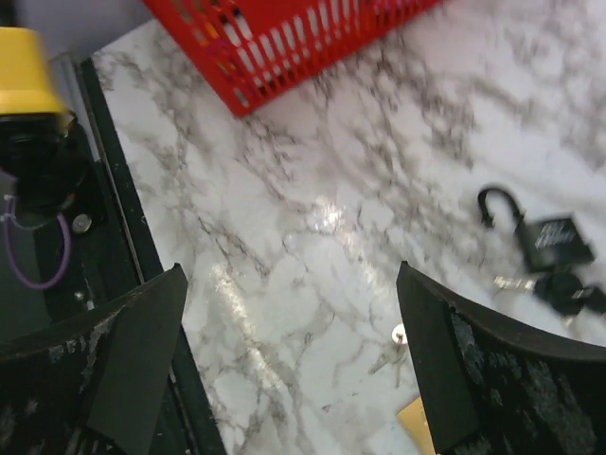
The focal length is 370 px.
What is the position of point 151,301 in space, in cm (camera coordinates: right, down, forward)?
(-4.9, 2.3, 11.7)

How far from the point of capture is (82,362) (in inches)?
3.18

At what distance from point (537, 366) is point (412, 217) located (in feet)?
1.204

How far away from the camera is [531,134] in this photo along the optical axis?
1.392 feet

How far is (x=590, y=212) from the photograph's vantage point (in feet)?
1.239

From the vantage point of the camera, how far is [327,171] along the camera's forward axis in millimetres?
463

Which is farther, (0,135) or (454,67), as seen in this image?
(454,67)

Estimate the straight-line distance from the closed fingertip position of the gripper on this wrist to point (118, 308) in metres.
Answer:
0.066

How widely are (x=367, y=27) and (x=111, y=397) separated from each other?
52.1 cm

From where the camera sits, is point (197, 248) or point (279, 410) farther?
point (197, 248)

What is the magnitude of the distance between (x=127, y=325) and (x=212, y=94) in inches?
20.36

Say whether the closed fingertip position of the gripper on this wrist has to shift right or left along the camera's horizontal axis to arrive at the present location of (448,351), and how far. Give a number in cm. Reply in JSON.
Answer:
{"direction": "right", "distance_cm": 4.4}

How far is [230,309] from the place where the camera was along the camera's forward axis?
421 millimetres

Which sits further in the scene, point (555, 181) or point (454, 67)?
point (454, 67)

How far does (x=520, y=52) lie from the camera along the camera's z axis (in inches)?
18.47

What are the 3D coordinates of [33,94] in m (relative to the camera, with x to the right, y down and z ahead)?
(-0.104, -0.052, 0.141)

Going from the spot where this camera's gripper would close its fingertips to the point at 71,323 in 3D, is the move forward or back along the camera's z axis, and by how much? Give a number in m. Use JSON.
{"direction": "back", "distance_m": 0.056}

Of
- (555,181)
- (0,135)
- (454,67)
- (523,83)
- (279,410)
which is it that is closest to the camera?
(0,135)

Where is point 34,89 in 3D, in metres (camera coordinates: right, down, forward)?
(-0.105, -0.054, 0.142)

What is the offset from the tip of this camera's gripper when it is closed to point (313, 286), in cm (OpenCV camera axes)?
(1.5, 4.3, 26.1)

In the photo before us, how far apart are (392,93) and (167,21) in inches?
11.10

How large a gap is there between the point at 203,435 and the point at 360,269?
0.775 ft

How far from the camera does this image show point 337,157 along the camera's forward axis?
18.38 inches

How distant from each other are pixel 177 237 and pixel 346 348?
25.1cm

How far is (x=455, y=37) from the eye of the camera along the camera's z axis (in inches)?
19.68

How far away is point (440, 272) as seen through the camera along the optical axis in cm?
38.7

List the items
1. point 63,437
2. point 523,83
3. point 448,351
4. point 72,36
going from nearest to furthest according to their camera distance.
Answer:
point 63,437 → point 448,351 → point 523,83 → point 72,36
